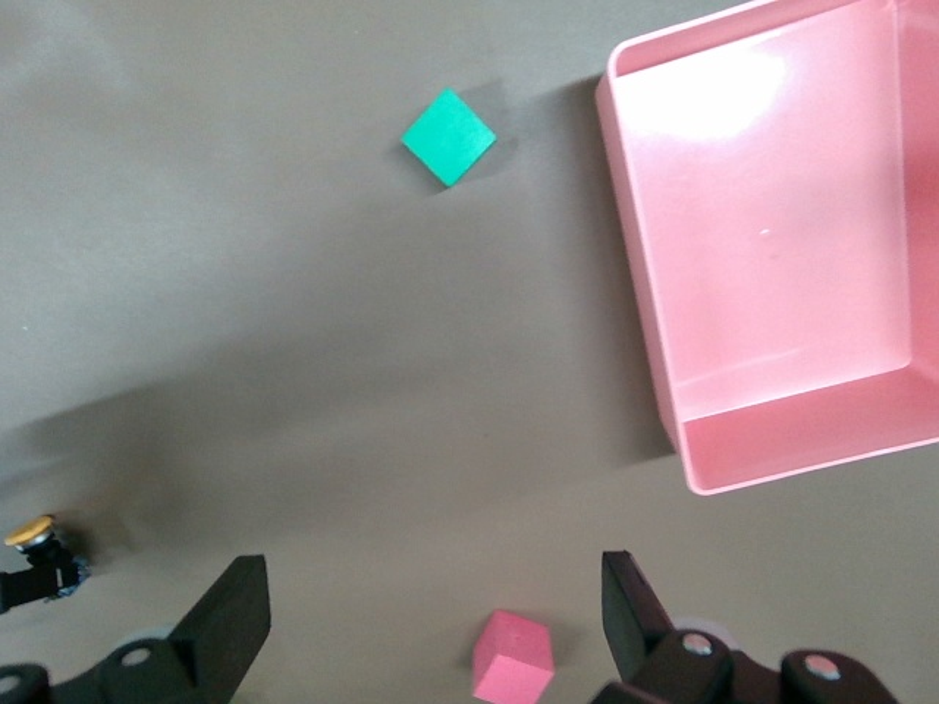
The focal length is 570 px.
Suppose the gripper picks items starting from the bottom of the frame and working up. Which of the pink cube at pixel <514, 663> or the green cube at pixel <448, 138> does it pick second?

the green cube

With y measured upward from the image's bottom edge, which of the green cube at pixel <448, 138> or the pink cube at pixel <514, 663> comes first when sorting by y descending?

the green cube

Which way should the camera turn, right or left, for the pink tray at pixel <771, 125> to leave the frame before whatever is at the centre of the current view does?

left

